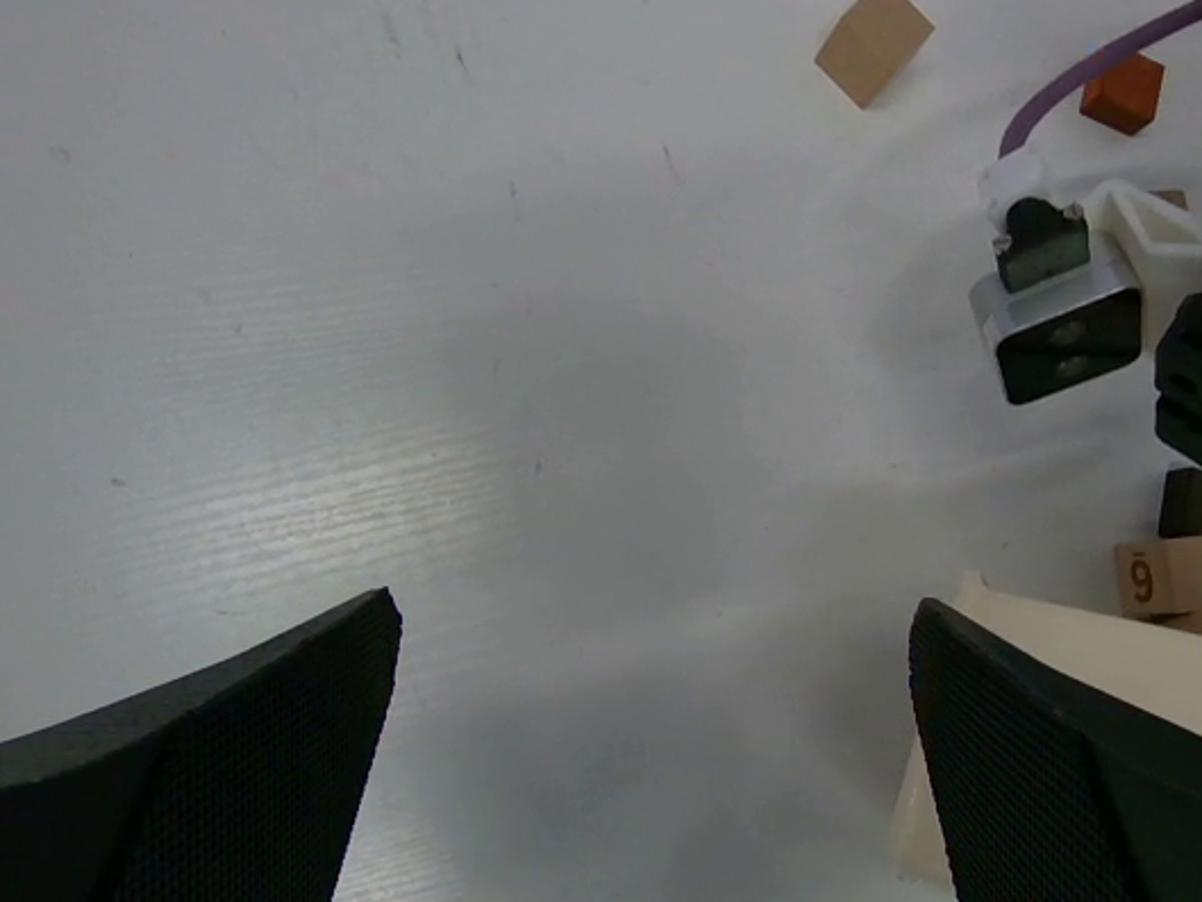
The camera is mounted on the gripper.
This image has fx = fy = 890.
42 mm: is the orange-brown block near (1119, 94) wider than that? Write 1 for yes and 0 for no. -> 0
Distance of the orange-brown block near (1119, 94) from the lens? -> 392 mm
Checking: how far is the box near (1141, 714) from the orange-brown block near (1119, 94)? -> 390 mm
